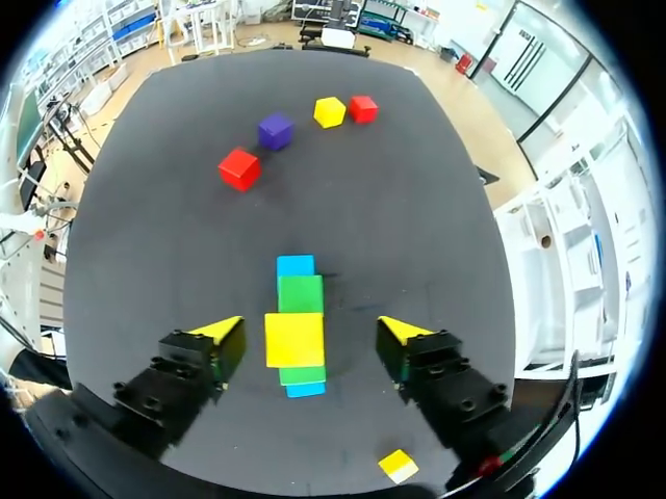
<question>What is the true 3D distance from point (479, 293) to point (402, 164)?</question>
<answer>206 mm</answer>
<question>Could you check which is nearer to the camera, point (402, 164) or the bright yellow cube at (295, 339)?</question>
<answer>the bright yellow cube at (295, 339)</answer>
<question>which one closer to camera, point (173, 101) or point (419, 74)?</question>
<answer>point (173, 101)</answer>
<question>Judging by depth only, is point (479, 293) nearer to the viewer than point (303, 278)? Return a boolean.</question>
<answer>false</answer>
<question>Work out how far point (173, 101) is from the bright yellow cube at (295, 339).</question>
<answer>418 mm</answer>
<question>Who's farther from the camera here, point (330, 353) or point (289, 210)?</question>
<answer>point (289, 210)</answer>
